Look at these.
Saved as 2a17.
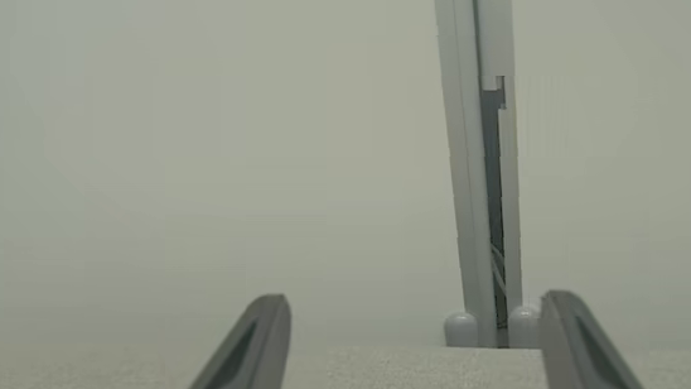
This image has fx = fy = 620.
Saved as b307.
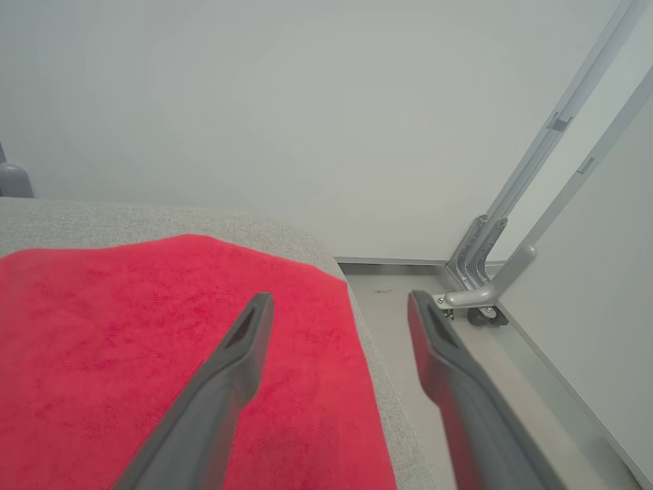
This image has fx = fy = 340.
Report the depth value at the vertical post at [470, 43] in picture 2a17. roughly 62 centimeters
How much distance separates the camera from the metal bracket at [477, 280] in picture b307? roughly 88 centimeters
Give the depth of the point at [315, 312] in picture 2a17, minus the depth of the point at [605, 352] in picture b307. 21 centimeters
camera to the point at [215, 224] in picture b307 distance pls roughly 33 centimeters
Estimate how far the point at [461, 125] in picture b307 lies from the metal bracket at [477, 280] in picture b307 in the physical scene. roughly 42 centimeters
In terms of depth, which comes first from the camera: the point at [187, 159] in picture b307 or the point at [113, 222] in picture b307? the point at [113, 222] in picture b307
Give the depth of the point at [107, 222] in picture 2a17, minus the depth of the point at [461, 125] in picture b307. 14 centimeters
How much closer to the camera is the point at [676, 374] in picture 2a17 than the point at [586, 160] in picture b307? 26 centimeters
